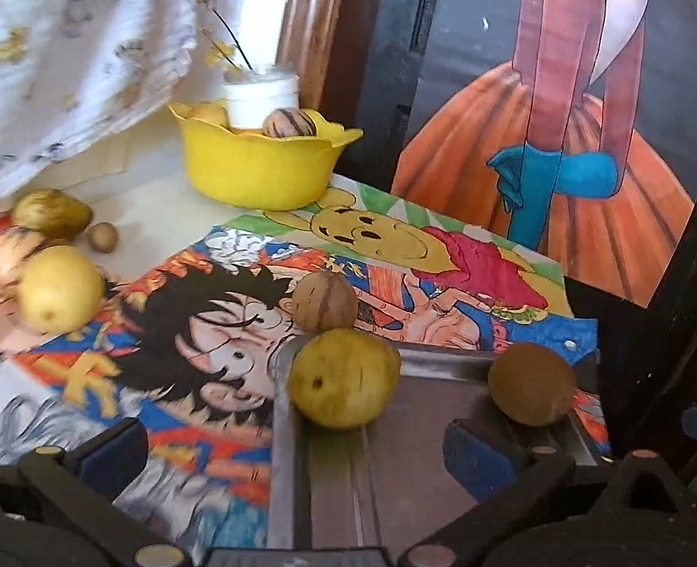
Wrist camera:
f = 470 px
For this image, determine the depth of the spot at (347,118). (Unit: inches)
32.1
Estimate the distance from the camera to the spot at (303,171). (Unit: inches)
18.6
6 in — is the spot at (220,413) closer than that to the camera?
No.
